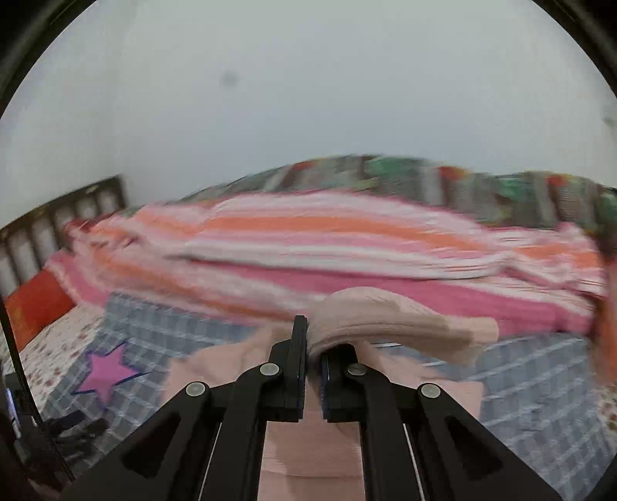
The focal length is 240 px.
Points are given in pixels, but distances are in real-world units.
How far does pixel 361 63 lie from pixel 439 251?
439 mm

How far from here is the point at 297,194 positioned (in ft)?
1.247

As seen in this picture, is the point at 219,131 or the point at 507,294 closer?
the point at 507,294

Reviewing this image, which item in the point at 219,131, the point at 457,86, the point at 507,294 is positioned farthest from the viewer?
the point at 219,131

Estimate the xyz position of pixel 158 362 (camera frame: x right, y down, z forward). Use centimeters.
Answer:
(-26.0, 16.8, 31.4)

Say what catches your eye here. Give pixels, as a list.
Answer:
- garment (385, 315)
- cloth (308, 442)

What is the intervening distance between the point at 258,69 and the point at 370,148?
370mm

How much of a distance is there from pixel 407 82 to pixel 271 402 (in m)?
0.562

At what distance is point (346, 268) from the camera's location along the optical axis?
11.93 inches

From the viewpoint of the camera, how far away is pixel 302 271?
0.326m

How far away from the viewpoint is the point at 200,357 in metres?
0.305

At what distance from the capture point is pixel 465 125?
0.355 metres

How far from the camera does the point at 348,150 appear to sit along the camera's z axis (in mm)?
469

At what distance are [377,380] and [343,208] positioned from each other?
11.67 inches

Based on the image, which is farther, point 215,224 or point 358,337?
point 215,224

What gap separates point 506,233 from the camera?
0.996 ft

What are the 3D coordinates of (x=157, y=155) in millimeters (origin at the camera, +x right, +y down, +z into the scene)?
(-577, -400, 682)

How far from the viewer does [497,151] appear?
0.343m
